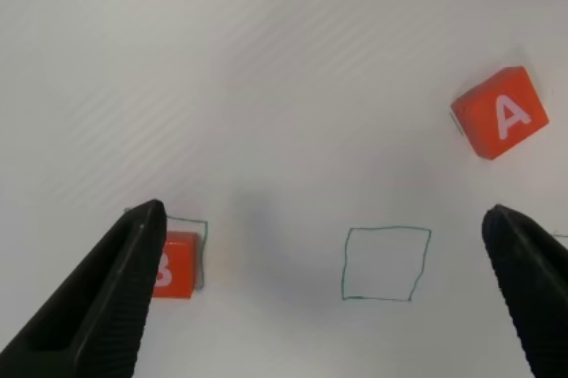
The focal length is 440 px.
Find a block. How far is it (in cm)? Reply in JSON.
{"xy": [500, 113], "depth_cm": 18.7}
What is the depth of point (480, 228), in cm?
22.0
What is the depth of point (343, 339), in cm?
23.4
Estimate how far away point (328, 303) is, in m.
0.23
